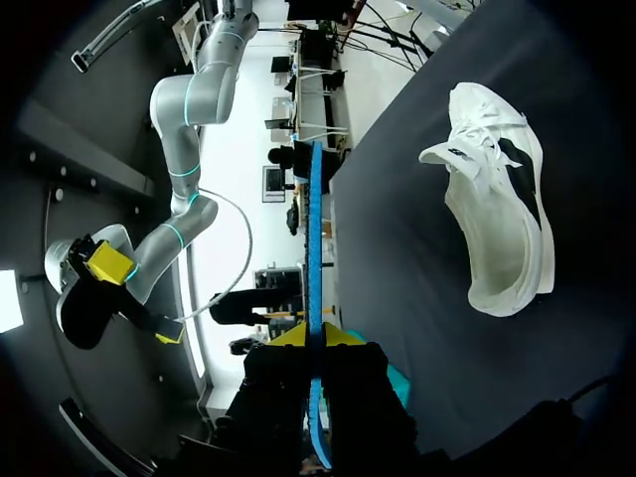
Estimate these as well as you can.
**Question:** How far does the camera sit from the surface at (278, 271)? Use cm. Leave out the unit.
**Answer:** 281

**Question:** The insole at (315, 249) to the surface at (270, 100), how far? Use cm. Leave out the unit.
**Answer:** 422

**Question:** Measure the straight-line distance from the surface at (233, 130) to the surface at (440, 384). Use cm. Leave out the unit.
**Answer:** 400

